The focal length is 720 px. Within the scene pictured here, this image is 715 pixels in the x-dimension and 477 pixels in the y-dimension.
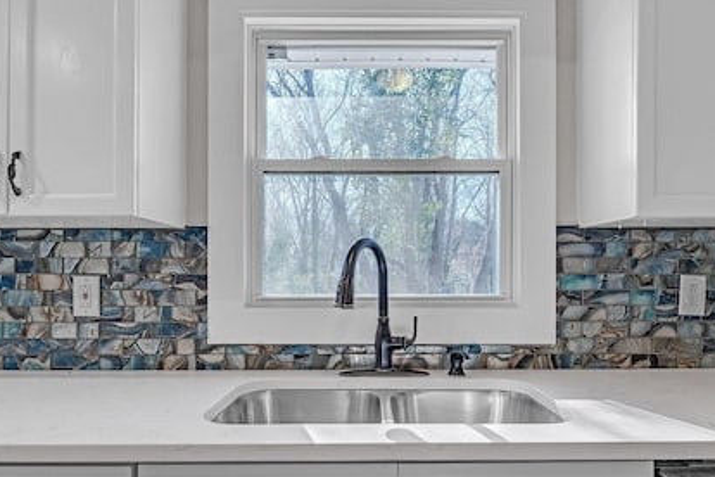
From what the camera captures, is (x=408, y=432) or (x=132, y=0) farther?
(x=132, y=0)

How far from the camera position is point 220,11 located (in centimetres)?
208

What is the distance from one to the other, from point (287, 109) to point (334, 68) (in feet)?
0.61

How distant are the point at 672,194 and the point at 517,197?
494mm

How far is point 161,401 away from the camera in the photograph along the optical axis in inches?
64.0

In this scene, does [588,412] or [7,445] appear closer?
[7,445]

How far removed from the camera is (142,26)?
175 cm

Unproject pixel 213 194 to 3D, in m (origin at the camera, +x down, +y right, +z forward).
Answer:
(-0.12, -0.41, 2.06)

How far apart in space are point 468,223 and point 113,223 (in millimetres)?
995

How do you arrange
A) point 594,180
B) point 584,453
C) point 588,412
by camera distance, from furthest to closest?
1. point 594,180
2. point 588,412
3. point 584,453

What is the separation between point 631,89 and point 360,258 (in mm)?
865

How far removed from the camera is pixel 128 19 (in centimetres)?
171

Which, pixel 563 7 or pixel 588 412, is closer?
pixel 588 412

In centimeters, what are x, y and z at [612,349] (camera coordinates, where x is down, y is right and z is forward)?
(32, 73, 205)

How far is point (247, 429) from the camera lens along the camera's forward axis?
1.36 metres

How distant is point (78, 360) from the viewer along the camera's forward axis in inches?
81.3

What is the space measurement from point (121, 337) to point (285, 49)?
96cm

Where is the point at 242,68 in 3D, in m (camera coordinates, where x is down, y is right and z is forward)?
(-0.48, -0.33, 2.09)

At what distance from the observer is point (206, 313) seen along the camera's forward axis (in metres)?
2.07

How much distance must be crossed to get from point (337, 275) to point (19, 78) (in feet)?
3.16

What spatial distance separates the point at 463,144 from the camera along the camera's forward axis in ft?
7.07

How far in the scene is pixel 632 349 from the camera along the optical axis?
6.73 ft

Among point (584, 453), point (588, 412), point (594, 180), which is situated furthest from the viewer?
point (594, 180)
